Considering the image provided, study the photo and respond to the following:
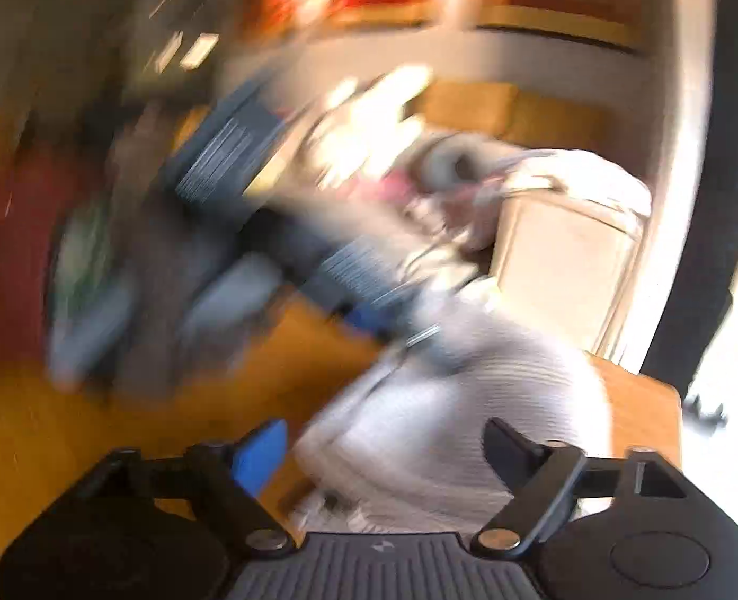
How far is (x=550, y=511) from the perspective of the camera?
0.058 m

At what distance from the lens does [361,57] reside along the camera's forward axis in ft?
5.666

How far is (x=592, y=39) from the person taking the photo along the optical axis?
3.521 feet

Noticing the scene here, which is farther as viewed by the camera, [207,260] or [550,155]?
[550,155]

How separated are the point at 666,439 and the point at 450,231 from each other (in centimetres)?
70.8

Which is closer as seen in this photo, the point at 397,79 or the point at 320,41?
the point at 397,79

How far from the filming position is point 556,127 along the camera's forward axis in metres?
1.230

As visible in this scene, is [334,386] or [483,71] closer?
[334,386]

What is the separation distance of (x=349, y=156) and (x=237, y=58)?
1634 mm

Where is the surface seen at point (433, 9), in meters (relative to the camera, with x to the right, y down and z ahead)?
(0.280, -1.351, 1.435)

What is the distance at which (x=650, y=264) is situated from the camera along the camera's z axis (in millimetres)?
831

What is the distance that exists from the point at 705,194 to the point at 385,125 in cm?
112.3

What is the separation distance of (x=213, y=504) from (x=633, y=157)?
152.6 cm

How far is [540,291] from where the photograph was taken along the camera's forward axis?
709 millimetres

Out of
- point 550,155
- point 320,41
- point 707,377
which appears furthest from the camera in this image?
point 320,41

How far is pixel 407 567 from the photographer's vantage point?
47mm

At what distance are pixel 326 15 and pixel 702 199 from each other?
6.580 feet

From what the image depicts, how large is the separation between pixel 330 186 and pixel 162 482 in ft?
4.503

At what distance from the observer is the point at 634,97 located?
106.2 cm

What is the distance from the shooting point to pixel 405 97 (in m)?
1.457

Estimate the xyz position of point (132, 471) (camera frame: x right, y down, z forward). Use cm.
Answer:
(-5.7, 3.9, 7.4)

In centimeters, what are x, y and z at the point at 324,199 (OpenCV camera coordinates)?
(-13.9, -31.3, 119.3)

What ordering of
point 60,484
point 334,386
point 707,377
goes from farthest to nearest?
point 707,377 → point 334,386 → point 60,484
